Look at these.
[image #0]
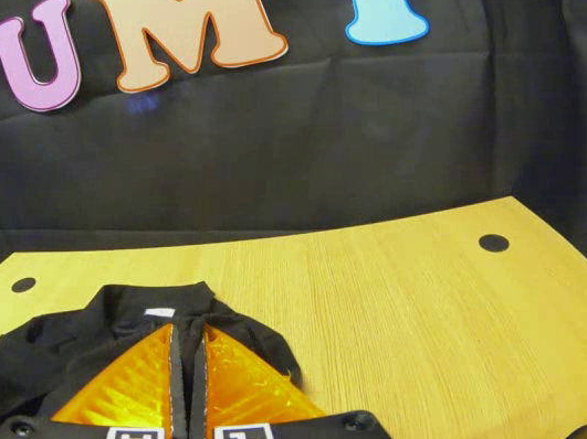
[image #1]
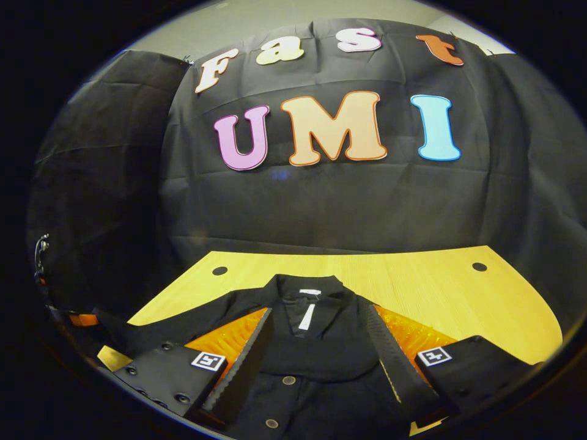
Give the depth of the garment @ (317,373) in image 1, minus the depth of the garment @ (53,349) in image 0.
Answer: -167 millimeters.
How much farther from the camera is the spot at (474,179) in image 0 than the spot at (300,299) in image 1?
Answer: 228 millimeters.
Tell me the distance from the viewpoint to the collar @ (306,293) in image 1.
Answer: 463 millimeters.
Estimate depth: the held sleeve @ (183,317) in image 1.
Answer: 385 millimeters.
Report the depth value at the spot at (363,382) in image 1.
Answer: 193 millimeters.
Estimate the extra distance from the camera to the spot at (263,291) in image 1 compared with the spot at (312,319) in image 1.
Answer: 106 millimeters.
